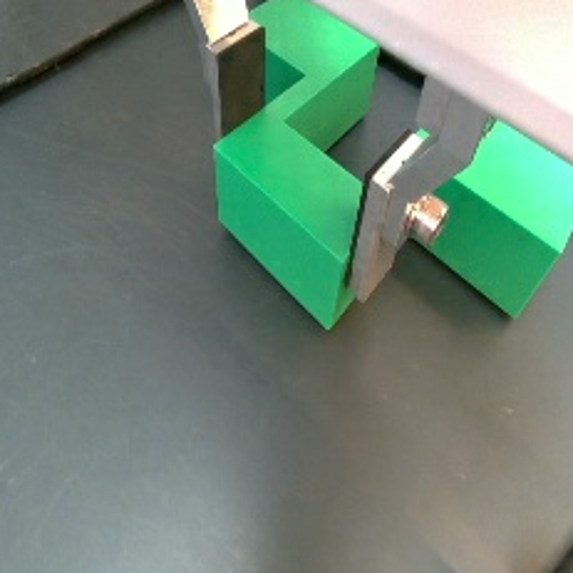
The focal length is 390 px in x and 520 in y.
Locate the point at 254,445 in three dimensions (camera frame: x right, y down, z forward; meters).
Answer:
(-0.011, 0.039, 0.128)

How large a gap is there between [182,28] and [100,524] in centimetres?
22.3

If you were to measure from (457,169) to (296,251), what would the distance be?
0.213ft

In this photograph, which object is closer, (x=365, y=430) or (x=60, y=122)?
(x=365, y=430)

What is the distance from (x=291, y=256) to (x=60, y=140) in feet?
0.429

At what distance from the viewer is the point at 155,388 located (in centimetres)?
13.5

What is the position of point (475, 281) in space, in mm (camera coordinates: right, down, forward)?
(77, -2, 160)

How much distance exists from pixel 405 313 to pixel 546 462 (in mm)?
59

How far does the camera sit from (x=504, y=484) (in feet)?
0.421

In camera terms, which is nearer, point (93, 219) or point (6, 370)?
point (6, 370)

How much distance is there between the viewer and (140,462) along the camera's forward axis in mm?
123

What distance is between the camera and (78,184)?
0.178 meters

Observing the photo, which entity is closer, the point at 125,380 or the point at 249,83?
the point at 125,380

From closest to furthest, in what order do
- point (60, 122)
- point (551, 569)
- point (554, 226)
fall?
1. point (551, 569)
2. point (554, 226)
3. point (60, 122)

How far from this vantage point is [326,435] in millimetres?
132

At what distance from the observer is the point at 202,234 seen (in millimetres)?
169

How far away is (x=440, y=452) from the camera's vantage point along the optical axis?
0.433ft

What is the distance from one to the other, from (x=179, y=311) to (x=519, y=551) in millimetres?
128

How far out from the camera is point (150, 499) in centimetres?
11.8

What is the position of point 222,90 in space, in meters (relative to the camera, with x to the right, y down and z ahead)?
(-0.026, -0.058, 0.152)

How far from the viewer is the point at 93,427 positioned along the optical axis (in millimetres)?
127

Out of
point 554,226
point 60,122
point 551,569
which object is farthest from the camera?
point 60,122

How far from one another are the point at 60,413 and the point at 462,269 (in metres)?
0.157
